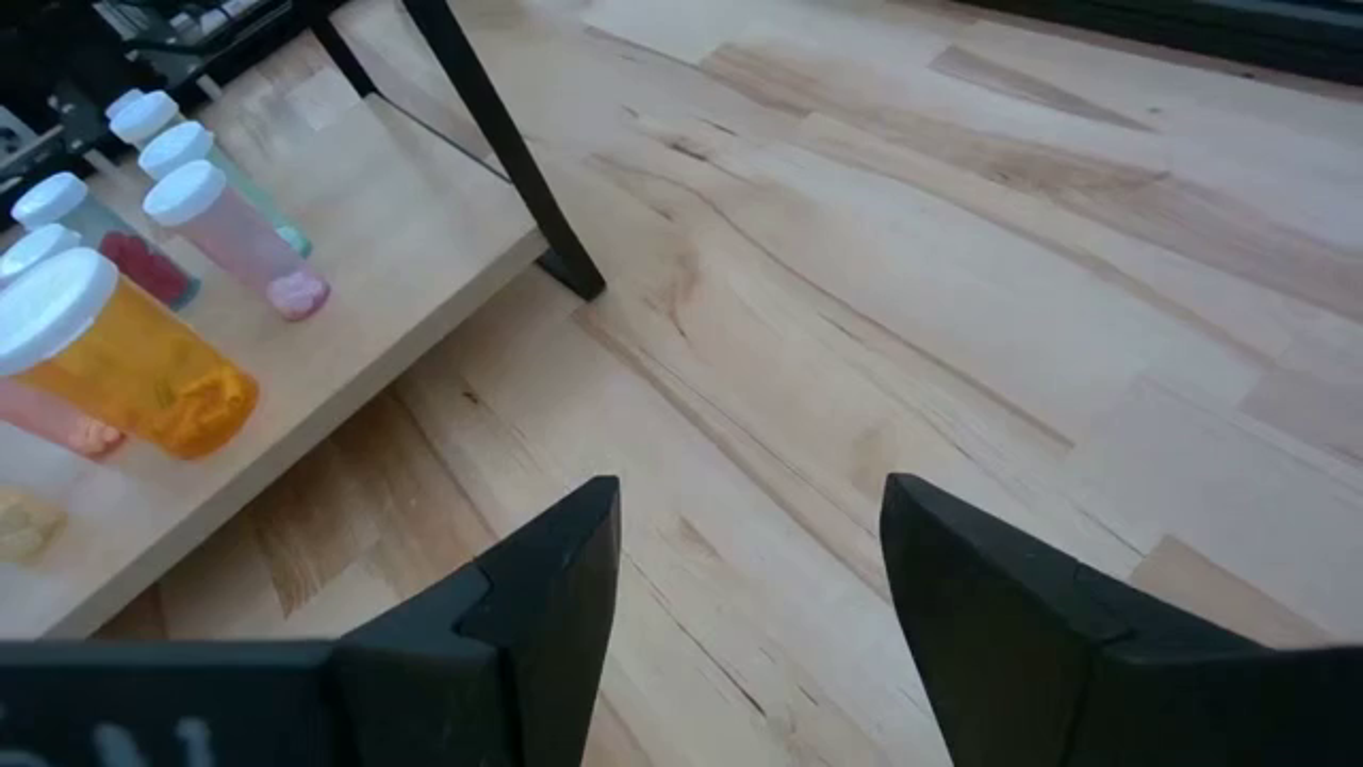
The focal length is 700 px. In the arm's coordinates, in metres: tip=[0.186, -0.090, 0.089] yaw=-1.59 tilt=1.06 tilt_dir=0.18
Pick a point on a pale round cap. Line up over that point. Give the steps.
Pale round cap: pixel (54, 199)
Where the gripper would land: (847, 679)
Gap right in the image ~ -0.265 m
Gap up in the image ~ 0.168 m
Image right, in the arm's axes = (cos(yaw), sin(yaw)) = (cos(-1.59), sin(-1.59)) = (-0.019, -1.000)
Image up, in the arm's axes = (-sin(yaw), cos(yaw)) = (1.000, -0.019)
Move = gap right * image right + gap up * image up = -0.265 * (-0.019, -1.000) + 0.168 * (1.000, -0.019) = (0.173, 0.262) m
Goal = tip + move = (0.186, -0.090) + (0.173, 0.262) = (0.359, 0.172) m
Distance to move = sqrt(0.173**2 + 0.262**2) = 0.314 m
Already lined up (within 0.02 m)? 0.314 >= 0.02, so no
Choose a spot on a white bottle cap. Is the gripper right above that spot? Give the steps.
White bottle cap: pixel (186, 192)
Where the gripper would land: (847, 679)
Gap right in the image ~ -0.187 m
Gap up in the image ~ 0.142 m
Image right, in the arm's axes = (cos(yaw), sin(yaw)) = (cos(-1.59), sin(-1.59)) = (-0.019, -1.000)
Image up, in the arm's axes = (-sin(yaw), cos(yaw)) = (1.000, -0.019)
Move = gap right * image right + gap up * image up = -0.187 * (-0.019, -1.000) + 0.142 * (1.000, -0.019) = (0.146, 0.184) m
Goal = tip + move = (0.186, -0.090) + (0.146, 0.184) = (0.332, 0.094) m
Distance to move = sqrt(0.146**2 + 0.184**2) = 0.235 m
Lined up (within 0.02 m)? 0.235 >= 0.02, so no
